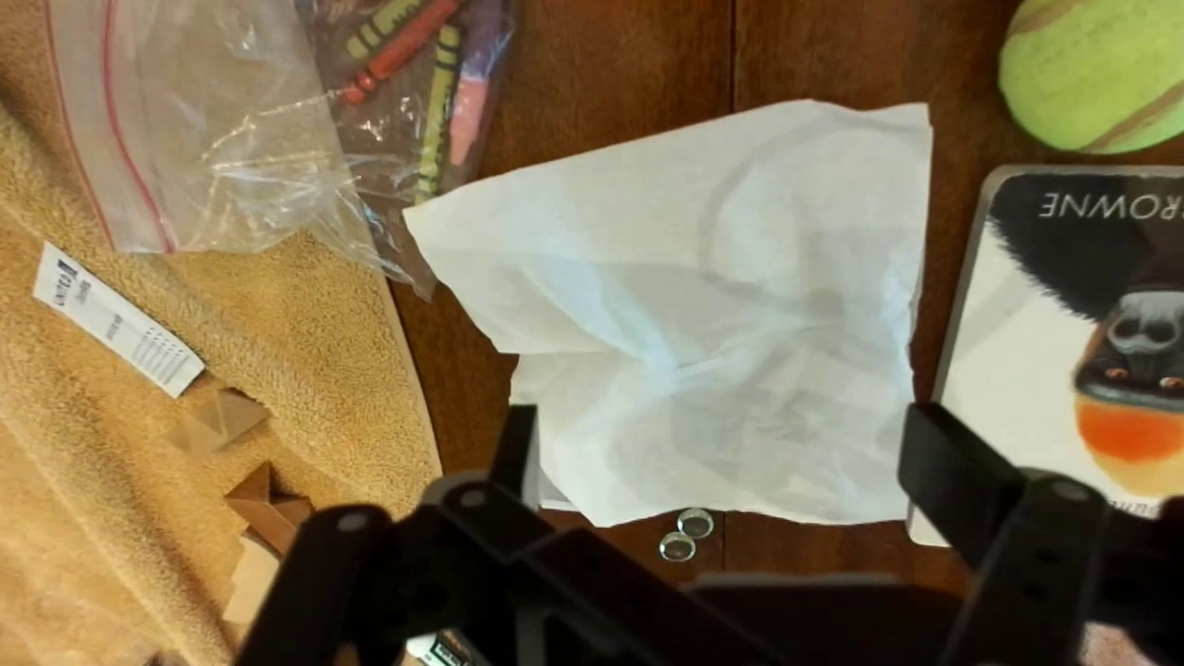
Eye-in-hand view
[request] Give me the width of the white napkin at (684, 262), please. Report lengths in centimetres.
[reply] Close to 18.2 centimetres.
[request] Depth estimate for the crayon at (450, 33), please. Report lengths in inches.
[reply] Approximately 10.0 inches.
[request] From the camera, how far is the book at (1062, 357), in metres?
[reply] The depth is 0.282 metres.
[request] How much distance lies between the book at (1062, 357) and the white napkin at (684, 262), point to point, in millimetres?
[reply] Approximately 162 millimetres.
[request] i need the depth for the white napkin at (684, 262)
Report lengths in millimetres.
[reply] Looks like 276 millimetres.
